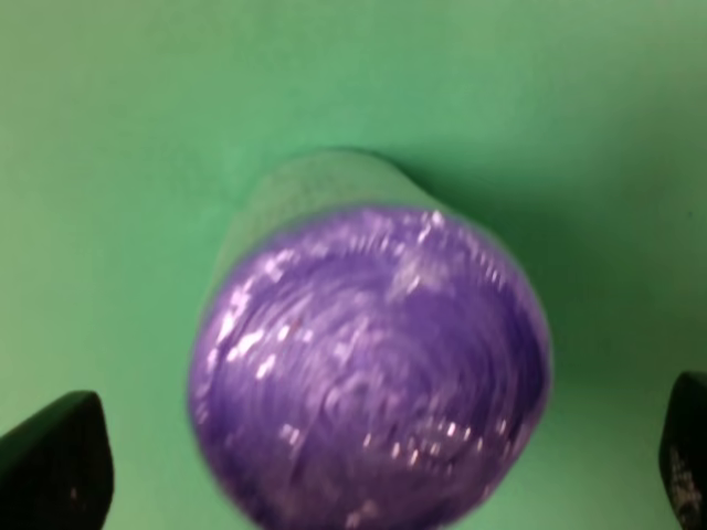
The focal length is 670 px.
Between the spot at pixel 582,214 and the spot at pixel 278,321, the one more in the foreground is the spot at pixel 278,321.
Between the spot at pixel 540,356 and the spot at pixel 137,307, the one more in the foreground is the spot at pixel 540,356.
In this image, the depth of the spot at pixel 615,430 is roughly 260 millimeters.
